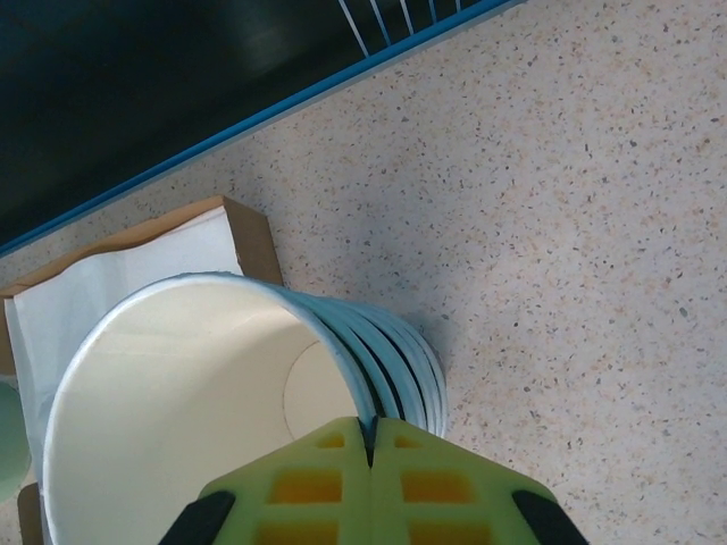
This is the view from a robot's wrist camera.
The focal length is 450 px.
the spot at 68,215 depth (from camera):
40.2 centimetres
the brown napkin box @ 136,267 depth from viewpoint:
30.8 centimetres
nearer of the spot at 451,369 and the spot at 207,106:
the spot at 451,369
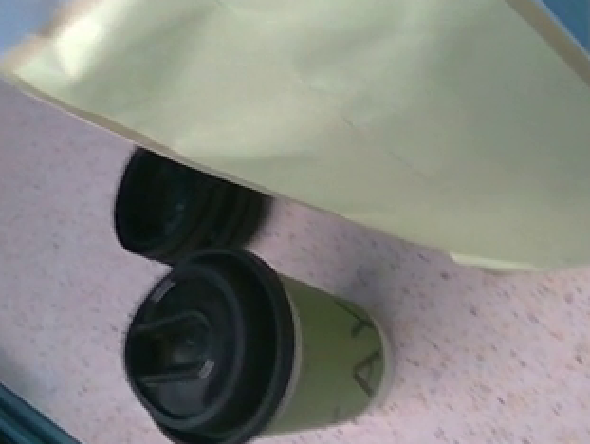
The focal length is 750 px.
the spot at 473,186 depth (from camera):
21.8 centimetres
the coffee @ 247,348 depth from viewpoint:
29.5 centimetres
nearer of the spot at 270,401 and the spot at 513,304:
the spot at 270,401
